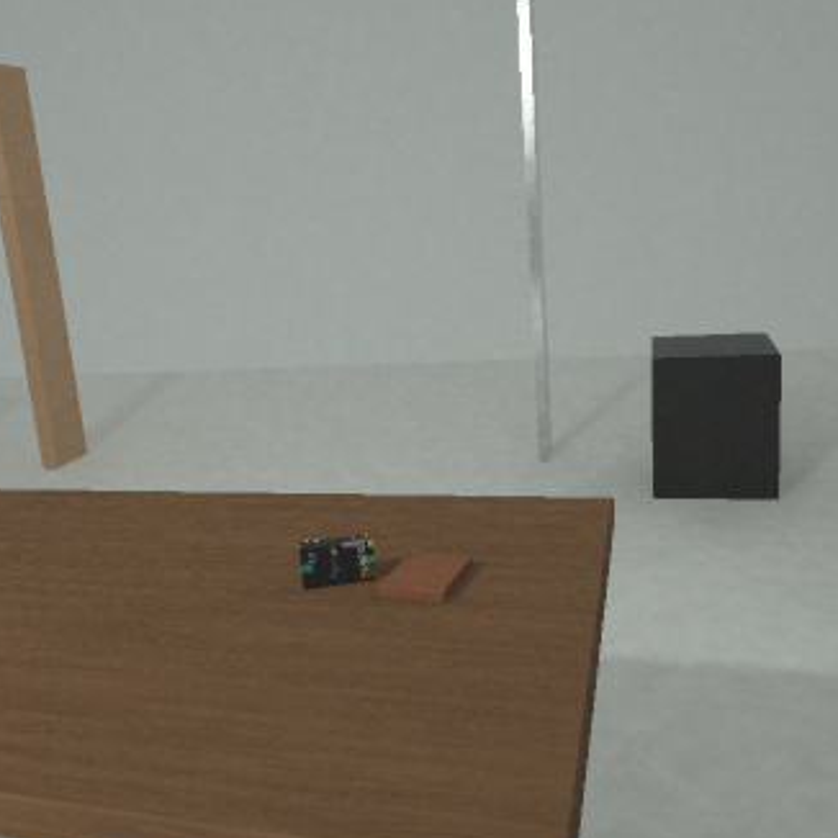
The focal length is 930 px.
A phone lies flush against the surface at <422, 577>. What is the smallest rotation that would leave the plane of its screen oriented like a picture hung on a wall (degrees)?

89

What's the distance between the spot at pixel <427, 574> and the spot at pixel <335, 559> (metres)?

0.08

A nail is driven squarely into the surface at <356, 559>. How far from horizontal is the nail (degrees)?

0

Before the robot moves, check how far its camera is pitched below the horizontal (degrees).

14

